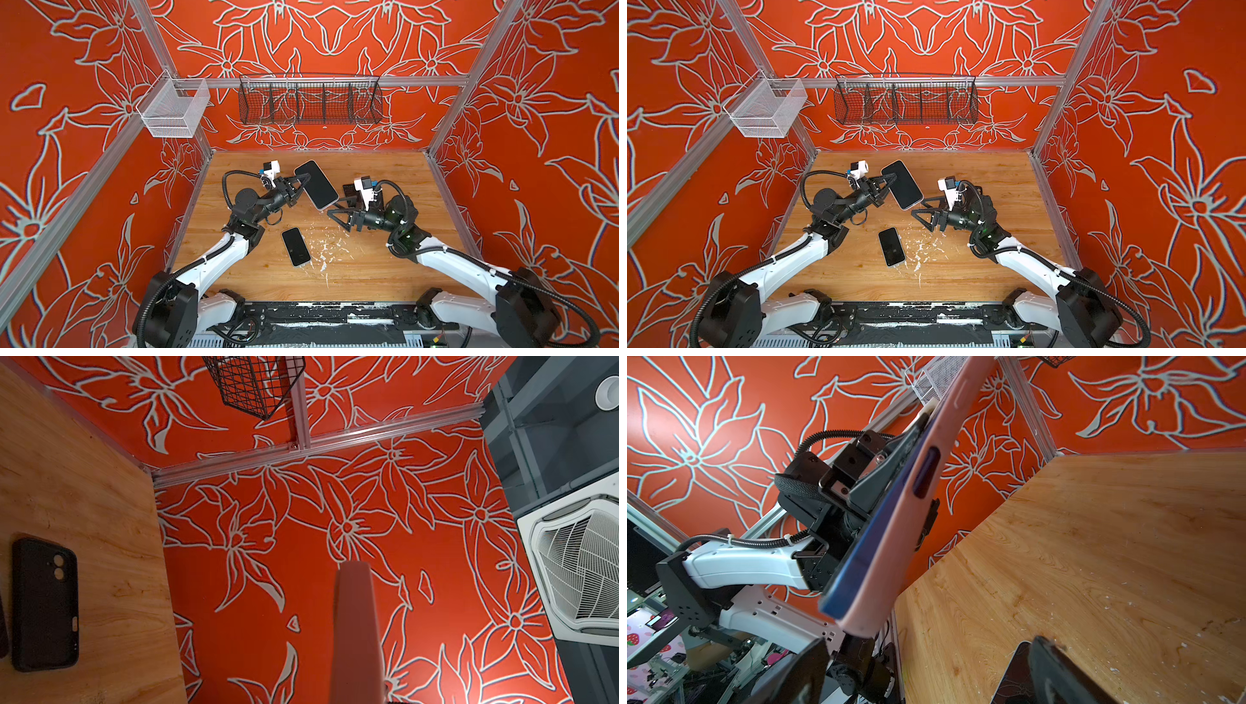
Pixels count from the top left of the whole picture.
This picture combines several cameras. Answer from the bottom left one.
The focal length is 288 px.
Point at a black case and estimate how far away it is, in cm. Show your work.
Location: (44, 606)
Edge pixels: (45, 540), (45, 670)
Apparent size = 670 - 540 = 130 px
Physical size ≈ 15.2 cm
Distance = focal length × physical size / apparent size = 288 × 15.2 / 130 = 33.7 cm
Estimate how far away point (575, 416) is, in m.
2.588
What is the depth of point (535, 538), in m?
2.188
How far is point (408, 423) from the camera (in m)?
0.838
